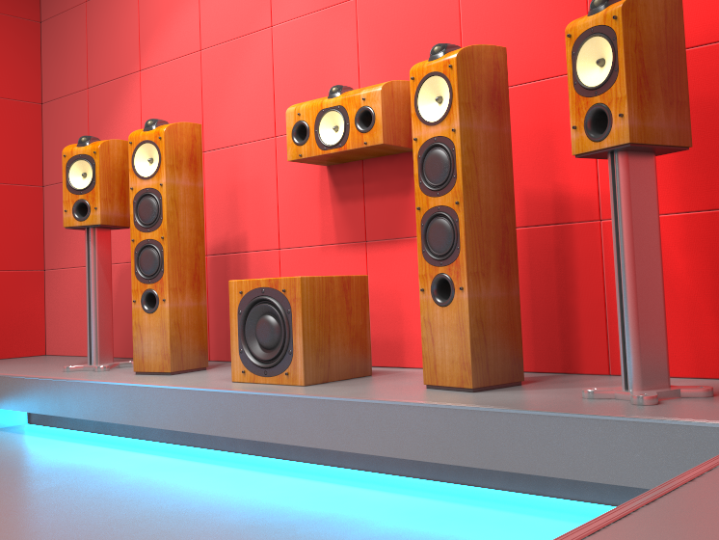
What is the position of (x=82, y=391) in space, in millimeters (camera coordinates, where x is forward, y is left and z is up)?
(3349, 1081, -474)

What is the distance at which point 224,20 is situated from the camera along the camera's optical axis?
157 inches

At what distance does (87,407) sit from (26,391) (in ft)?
1.54

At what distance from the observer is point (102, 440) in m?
3.45

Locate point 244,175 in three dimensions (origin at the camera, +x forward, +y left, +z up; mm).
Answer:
(3908, 529, 432)

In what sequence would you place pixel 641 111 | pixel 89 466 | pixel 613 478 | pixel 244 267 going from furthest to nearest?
pixel 244 267 > pixel 89 466 > pixel 641 111 > pixel 613 478

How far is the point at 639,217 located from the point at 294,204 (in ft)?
5.90

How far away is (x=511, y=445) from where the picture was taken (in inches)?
82.8

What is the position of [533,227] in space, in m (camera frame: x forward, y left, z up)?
(2.94, -0.60, 0.15)

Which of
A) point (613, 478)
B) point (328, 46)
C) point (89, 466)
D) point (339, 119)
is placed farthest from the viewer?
point (328, 46)

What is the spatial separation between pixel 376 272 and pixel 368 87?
73 centimetres

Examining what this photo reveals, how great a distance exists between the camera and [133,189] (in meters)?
3.51

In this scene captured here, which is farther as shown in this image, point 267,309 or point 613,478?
point 267,309

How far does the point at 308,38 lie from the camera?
3633 millimetres

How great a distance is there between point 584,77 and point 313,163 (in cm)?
146

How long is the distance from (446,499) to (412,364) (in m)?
1.04

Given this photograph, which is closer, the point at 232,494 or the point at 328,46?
the point at 232,494

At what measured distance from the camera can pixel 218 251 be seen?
4.03 metres

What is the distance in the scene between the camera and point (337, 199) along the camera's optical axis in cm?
353

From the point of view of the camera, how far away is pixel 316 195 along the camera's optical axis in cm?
361

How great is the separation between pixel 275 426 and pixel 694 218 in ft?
4.67

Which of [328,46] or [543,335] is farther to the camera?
[328,46]

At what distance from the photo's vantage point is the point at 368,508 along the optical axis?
7.25ft
